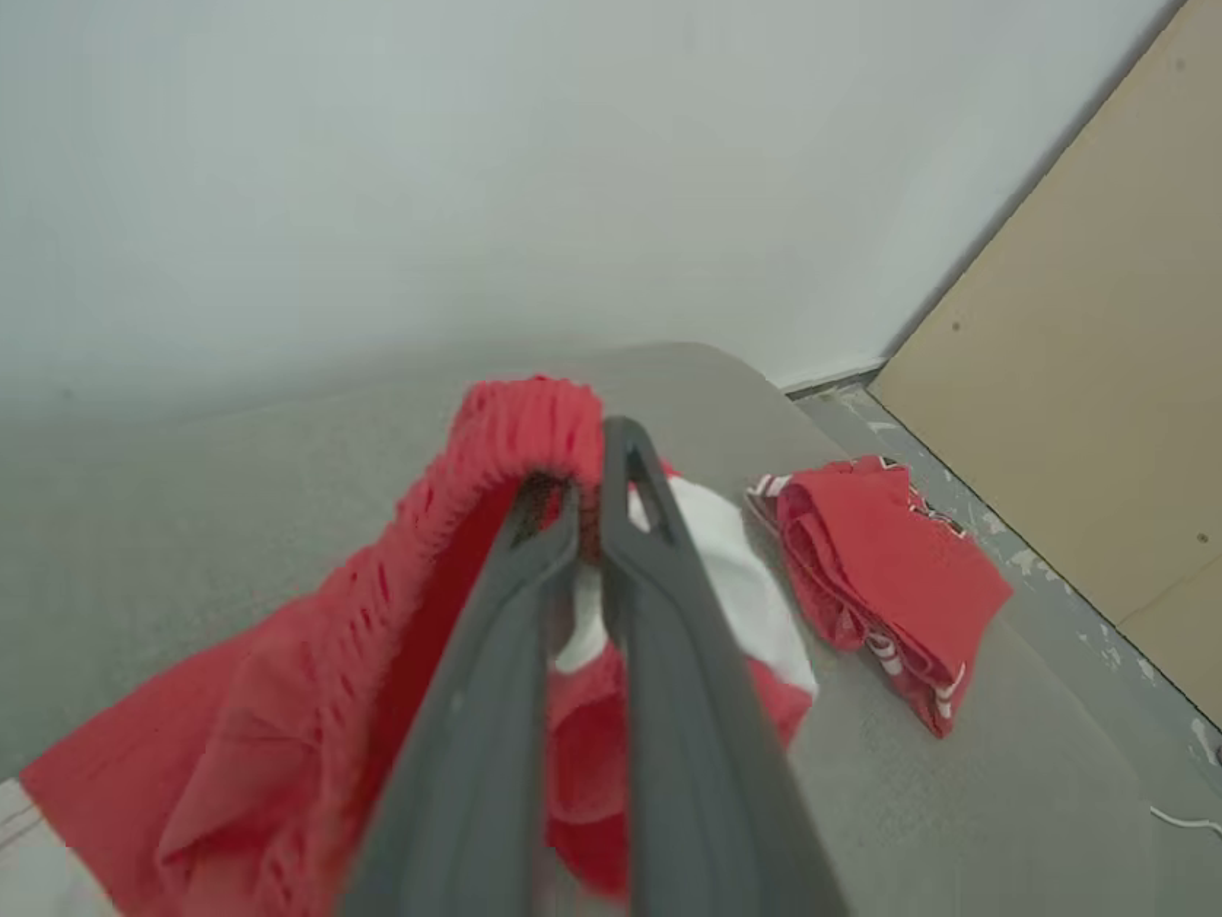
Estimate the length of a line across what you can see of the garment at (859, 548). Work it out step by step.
Physical size ≈ 15.9 cm
Edge pixels: (788, 475), (971, 663)
Size in pixels = √((971 − 788)² + (663 − 475)²) = 262 px
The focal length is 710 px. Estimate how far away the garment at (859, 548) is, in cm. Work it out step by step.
Depth = focal length × physical size ÷ size in pixels = 710 × 15.9 ÷ 262 = 43.1 cm
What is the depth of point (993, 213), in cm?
109.2
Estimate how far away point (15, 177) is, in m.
0.344
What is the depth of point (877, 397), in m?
1.266
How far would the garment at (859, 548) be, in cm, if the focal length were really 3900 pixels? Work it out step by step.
Depth = focal length × physical size ÷ size in pixels = 3900 × 15.9 ÷ 262 = 236.7 cm
